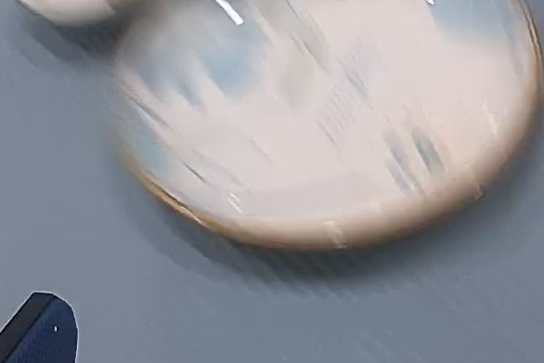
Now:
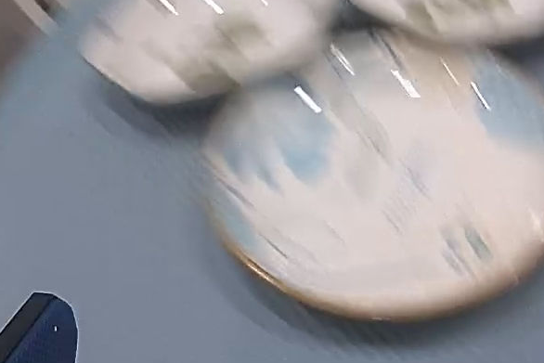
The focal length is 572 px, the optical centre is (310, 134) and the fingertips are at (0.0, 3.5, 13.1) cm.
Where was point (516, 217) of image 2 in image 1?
[474, 119]
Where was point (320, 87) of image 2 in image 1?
out of view
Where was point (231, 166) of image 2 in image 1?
[146, 83]
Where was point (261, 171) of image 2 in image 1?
[180, 87]
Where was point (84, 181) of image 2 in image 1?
[3, 117]
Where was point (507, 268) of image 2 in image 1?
[466, 178]
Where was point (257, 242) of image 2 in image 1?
[172, 167]
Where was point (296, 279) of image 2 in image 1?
[214, 208]
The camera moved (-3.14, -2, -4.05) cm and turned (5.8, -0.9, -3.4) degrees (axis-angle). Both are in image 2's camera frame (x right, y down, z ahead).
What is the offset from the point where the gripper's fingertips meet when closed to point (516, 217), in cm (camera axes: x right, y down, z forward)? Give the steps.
In image 1: (474, 119)
Lens distortion: too large to triangulate
Depth by eye ≈ 27.4 cm
Right of the camera ≈ 10.4 cm
Down from the camera ≈ 4.2 cm
Offset = (right, down, depth) − fingertips = (10.4, 4.2, 27.4) − (0.0, 3.5, 13.1) = (10.4, 0.7, 14.3) cm
Between the fingers? no
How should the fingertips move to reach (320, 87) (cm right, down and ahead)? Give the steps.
In image 1: out of view, so can't triangulate
Depth by eye ≈ 36.2 cm
Right of the camera = (x − centre x) × depth ÷ focal length = (320 − 310) × 36.2 ÷ 572 = 0.6 cm
Down from the camera = (y − centre y) × depth ÷ focal length = (87 − 134) × 36.2 ÷ 572 = -3.0 cm
Offset = (right, down, depth) − fingertips = (0.6, -3.0, 36.2) − (0.0, 3.5, 13.1) = (0.6, -6.5, 23.1) cm
Between the fingers? no
